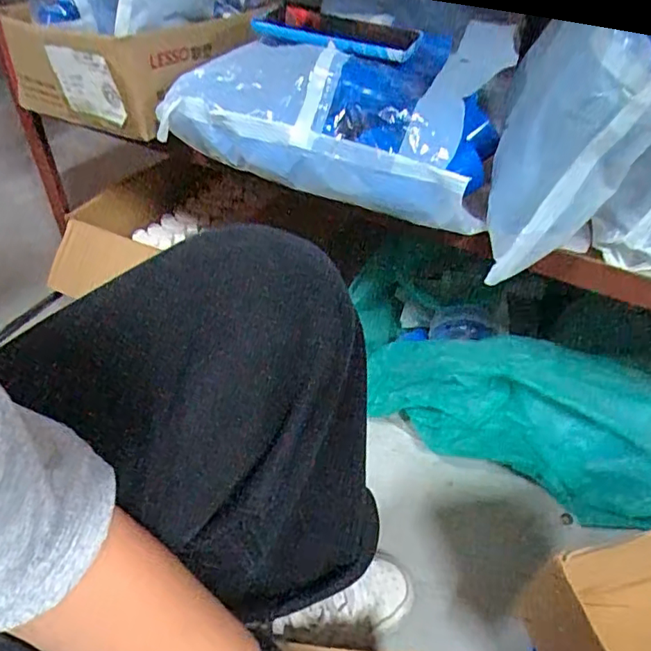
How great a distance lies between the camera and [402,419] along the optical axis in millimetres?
729

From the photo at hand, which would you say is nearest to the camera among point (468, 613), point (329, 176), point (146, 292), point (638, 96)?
point (146, 292)

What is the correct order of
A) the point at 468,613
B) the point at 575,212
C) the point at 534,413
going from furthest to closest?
the point at 534,413 → the point at 468,613 → the point at 575,212

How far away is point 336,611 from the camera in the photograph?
0.502 metres

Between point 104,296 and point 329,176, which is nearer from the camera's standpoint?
point 104,296

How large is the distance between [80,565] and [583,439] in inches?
23.09

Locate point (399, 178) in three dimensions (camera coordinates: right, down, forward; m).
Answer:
(0.060, -0.120, 0.452)

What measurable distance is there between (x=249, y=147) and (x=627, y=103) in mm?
292

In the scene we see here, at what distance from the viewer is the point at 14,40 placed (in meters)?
0.517

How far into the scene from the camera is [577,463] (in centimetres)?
64.7

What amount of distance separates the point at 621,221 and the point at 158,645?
433 millimetres

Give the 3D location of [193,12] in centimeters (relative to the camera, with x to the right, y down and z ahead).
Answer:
(-12.5, -29.7, 52.7)

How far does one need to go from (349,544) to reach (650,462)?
1.354ft

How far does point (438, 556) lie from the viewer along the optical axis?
604mm

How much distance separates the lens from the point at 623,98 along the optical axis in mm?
357

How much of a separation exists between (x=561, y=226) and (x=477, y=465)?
0.347 metres

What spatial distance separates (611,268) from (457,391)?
26.1 centimetres

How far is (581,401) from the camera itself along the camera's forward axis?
25.12 inches

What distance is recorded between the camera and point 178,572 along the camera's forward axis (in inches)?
9.73

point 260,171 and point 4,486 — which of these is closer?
point 4,486

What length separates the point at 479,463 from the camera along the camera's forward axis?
67.8 centimetres

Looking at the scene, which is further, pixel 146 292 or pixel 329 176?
pixel 329 176

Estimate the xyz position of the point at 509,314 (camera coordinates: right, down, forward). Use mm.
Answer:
(246, -15, 741)
